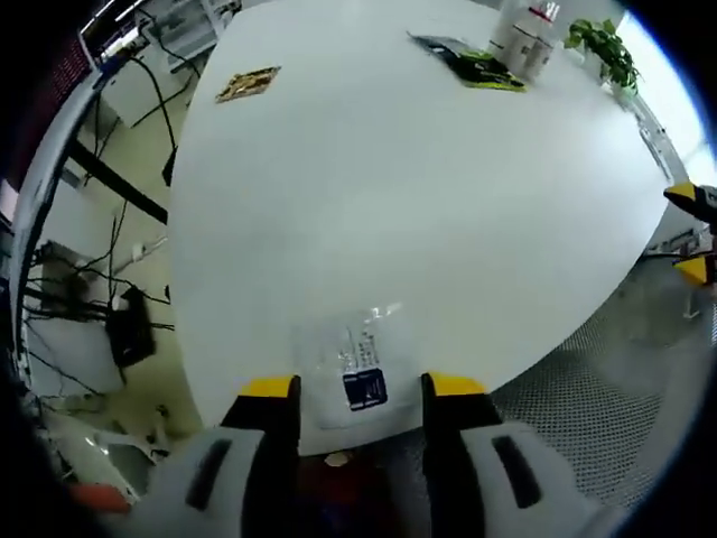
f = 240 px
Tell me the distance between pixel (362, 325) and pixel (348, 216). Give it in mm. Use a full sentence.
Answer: Pixel (348, 216) lies at a distance from pixel (362, 325) of about 65 mm.
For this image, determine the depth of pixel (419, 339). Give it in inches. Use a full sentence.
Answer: Looking through the camera, pixel (419, 339) is about 5 in away.
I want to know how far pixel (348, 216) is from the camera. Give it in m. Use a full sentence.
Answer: The camera is separated from pixel (348, 216) by 0.14 m.
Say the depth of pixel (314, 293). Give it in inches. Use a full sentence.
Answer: The distance between the lens and pixel (314, 293) is 5 in.
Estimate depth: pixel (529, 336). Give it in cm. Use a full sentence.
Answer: Pixel (529, 336) sits 13 cm from the camera.
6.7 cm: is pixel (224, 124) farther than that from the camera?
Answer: Yes
